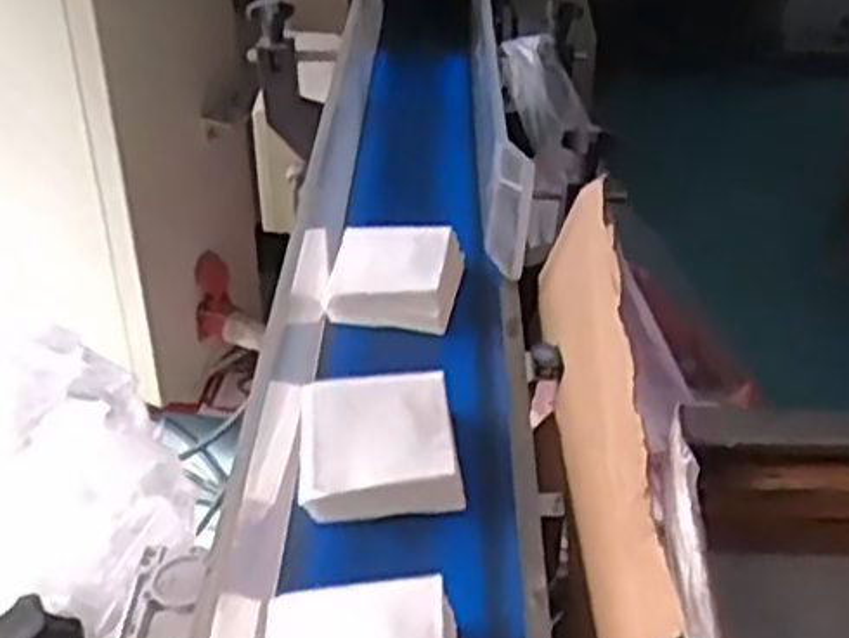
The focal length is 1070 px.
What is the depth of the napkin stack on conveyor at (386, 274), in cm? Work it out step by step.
Endpoints: (329, 278), (462, 278)
Physical span ≈ 10.6 cm
Span in the image = 462 - 329 = 133 px
Depth = focal length · physical span / span in the image = 1070 · 10.6 / 133 = 85.3 cm
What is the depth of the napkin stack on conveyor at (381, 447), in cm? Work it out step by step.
Endpoints: (299, 449), (456, 449)
Physical span ≈ 10.1 cm
Span in the image = 456 - 299 = 157 px
Depth = focal length · physical span / span in the image = 1070 · 10.1 / 157 = 68.8 cm
